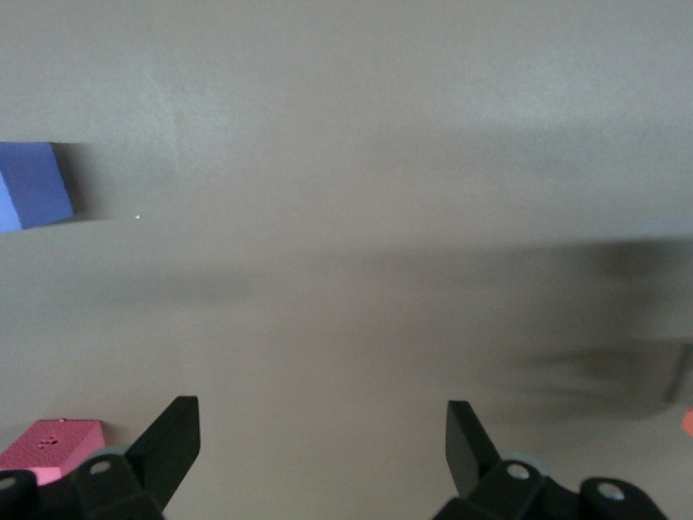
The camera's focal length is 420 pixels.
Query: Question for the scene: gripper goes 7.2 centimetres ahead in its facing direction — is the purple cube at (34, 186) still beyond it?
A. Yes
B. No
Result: A.
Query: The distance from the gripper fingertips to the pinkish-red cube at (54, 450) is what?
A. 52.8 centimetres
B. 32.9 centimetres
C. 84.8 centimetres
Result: B.
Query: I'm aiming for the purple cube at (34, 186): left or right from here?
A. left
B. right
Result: A.
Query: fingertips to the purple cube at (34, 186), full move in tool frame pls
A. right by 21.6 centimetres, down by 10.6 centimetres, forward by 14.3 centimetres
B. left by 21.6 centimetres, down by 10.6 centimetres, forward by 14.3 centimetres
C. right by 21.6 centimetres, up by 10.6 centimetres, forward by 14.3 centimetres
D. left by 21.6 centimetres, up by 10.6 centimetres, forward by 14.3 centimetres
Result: D.
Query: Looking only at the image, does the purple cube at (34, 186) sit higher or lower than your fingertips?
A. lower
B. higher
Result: B.
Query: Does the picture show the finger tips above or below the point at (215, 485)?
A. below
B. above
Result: B.
